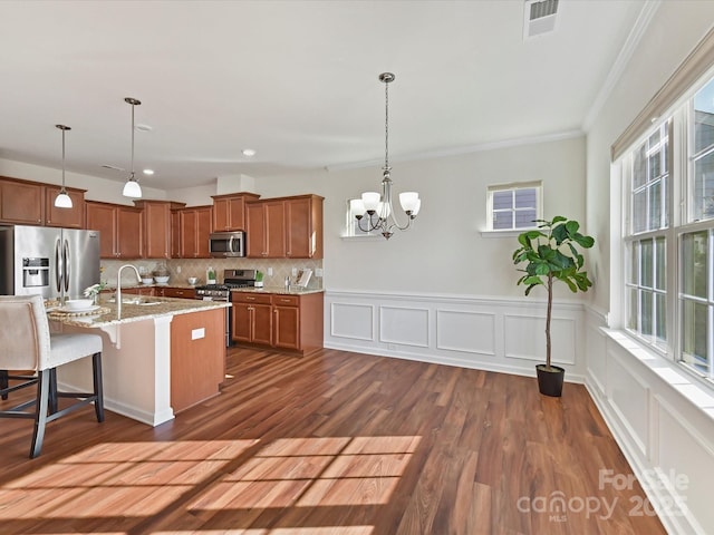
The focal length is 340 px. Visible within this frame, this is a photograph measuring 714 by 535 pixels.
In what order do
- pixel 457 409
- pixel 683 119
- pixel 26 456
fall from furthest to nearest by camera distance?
pixel 457 409
pixel 26 456
pixel 683 119

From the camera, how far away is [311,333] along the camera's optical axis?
4.80 m

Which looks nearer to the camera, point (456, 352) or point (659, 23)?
point (659, 23)

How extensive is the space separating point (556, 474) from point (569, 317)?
6.72ft

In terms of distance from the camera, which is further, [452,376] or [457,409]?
[452,376]

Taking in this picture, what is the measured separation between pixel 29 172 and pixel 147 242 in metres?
1.78

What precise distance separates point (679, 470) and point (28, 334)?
3.73 meters

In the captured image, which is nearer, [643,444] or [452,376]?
[643,444]

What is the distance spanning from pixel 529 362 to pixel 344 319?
96.3 inches

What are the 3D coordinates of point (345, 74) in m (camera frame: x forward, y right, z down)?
(2.51, -0.09, -1.45)

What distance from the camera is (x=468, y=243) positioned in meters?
4.14

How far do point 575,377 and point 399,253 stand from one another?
2.42 meters

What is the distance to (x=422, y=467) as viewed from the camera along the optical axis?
2115 mm

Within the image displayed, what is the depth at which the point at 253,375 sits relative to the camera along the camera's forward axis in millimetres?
3818

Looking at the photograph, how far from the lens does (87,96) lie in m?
2.84

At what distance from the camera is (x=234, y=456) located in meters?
2.21

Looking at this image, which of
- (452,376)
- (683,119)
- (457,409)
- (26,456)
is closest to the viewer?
(683,119)

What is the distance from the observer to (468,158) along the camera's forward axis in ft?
13.6

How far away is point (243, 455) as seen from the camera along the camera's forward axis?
2223 millimetres

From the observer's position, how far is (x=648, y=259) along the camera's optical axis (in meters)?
2.19

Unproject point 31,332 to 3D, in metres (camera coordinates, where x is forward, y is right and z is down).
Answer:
(2.19, -2.13, 0.43)

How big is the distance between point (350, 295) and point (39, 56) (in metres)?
3.81

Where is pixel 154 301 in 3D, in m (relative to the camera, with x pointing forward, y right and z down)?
(3.36, -2.03, 0.34)
